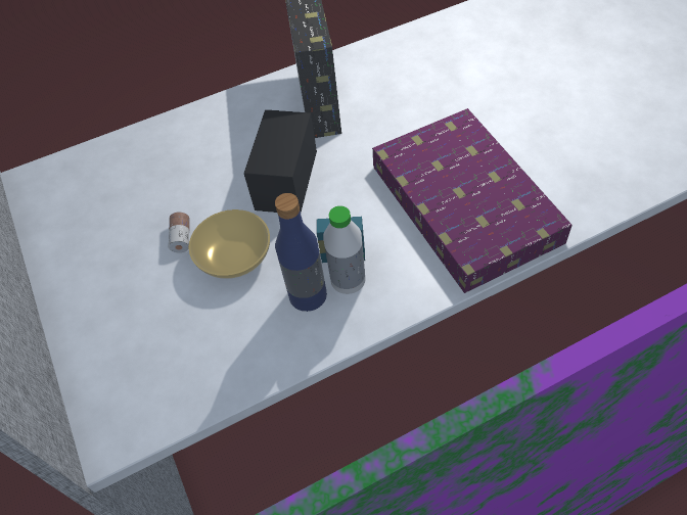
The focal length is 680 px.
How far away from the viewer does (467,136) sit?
1168mm

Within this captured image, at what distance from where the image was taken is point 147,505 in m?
1.224

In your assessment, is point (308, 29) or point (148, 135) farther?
point (148, 135)

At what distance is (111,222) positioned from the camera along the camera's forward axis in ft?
3.891

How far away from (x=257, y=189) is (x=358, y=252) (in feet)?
0.778

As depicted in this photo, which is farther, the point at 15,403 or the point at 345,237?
the point at 345,237

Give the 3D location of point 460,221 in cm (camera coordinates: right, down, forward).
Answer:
(18.6, -5.8, 106.5)

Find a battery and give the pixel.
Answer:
(179,232)

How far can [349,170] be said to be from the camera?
1214 mm

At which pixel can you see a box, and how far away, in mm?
(315,64), 1128 mm

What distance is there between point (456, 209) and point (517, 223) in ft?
0.325

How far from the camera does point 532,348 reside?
6.004ft

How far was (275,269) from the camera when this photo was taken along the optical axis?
1104 mm

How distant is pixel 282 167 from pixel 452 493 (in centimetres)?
63.7

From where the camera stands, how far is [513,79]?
1.318 meters

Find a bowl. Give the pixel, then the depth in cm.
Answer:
[229, 243], 113.5 cm

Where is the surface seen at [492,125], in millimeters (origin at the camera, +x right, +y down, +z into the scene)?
(278, -247, 1251)

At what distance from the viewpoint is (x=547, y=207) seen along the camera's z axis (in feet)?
3.501

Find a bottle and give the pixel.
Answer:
(299, 256)

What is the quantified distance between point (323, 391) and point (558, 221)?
0.949m

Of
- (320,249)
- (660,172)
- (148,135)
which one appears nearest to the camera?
(320,249)
